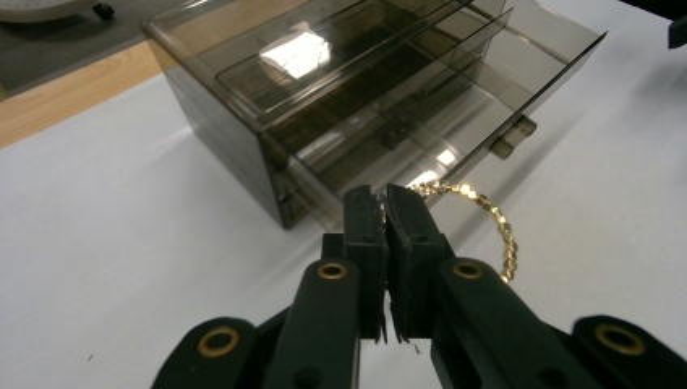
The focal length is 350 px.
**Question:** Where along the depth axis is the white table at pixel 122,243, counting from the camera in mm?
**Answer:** The white table at pixel 122,243 sits 251 mm from the camera.

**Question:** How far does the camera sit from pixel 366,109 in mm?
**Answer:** The depth of pixel 366,109 is 222 mm.

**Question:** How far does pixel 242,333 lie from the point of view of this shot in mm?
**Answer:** The depth of pixel 242,333 is 60 mm.

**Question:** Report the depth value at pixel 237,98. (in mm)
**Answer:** Pixel 237,98 lies at roughly 184 mm from the camera.

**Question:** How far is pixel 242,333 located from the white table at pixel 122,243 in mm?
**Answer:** The estimated distance from the white table at pixel 122,243 to pixel 242,333 is 238 mm.

